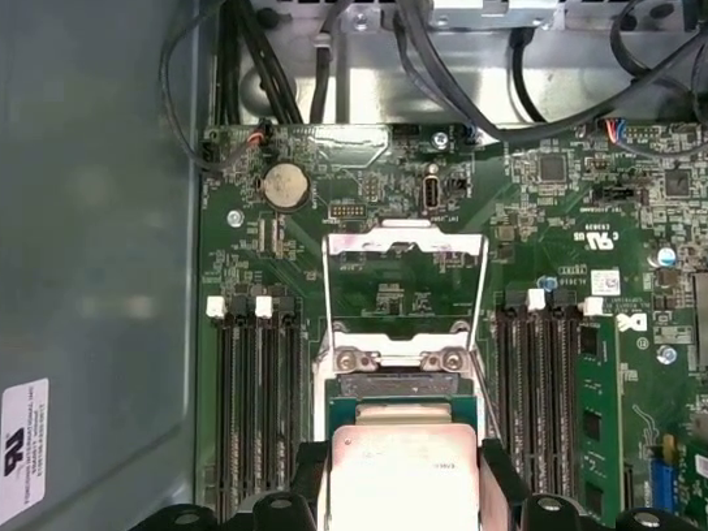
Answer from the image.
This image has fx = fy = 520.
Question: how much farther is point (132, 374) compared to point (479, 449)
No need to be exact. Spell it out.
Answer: Three centimetres.

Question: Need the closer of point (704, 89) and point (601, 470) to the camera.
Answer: Point (601, 470).

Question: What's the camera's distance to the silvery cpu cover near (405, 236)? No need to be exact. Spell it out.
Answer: Nineteen centimetres.

